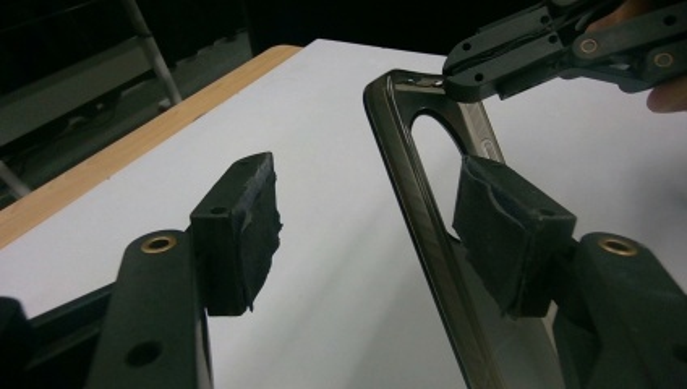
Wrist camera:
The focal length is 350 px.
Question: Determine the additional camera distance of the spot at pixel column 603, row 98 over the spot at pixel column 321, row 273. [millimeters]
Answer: Estimated 132 millimetres.

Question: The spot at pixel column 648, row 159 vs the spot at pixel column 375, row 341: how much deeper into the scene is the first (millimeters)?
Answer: Roughly 94 millimetres farther from the camera.

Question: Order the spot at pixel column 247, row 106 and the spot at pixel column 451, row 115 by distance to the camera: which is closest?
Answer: the spot at pixel column 451, row 115

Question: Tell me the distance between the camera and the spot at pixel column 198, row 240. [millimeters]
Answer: I'd say 78 millimetres.

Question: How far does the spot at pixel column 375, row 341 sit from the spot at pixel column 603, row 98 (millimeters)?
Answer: Somewhere around 386 millimetres.

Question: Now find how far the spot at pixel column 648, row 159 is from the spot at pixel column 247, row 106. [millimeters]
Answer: Approximately 440 millimetres.

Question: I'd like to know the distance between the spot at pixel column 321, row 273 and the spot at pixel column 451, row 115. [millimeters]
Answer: Best guess: 161 millimetres.

